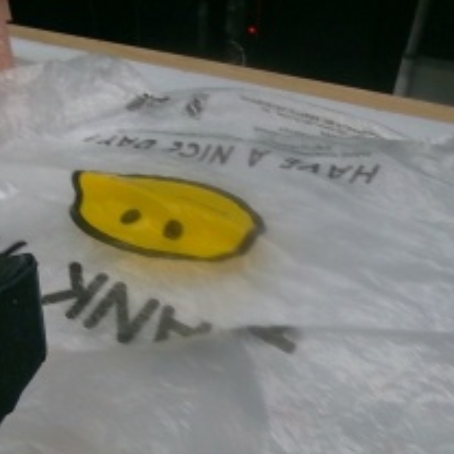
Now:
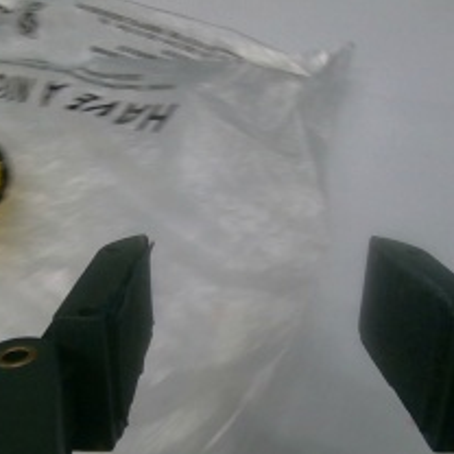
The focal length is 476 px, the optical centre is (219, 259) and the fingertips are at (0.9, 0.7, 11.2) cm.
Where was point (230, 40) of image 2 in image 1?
[374, 127]
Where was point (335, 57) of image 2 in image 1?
out of view
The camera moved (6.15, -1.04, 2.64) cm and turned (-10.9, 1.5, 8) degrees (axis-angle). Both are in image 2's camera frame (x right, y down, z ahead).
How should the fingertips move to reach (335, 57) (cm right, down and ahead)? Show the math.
Same point in image 1: out of view, so can't triangulate
Depth by eye ≈ 25.5 cm
Right of the camera = (x − centre x) × depth ÷ focal length = (335 − 219) × 25.5 ÷ 476 = 6.2 cm
Down from the camera = (y − centre y) × depth ÷ focal length = (57 − 259) × 25.5 ÷ 476 = -10.8 cm
Offset = (right, down, depth) − fingertips = (6.2, -10.8, 25.5) − (0.9, 0.7, 11.2) = (5.3, -11.5, 14.3) cm
Between the fingers? no
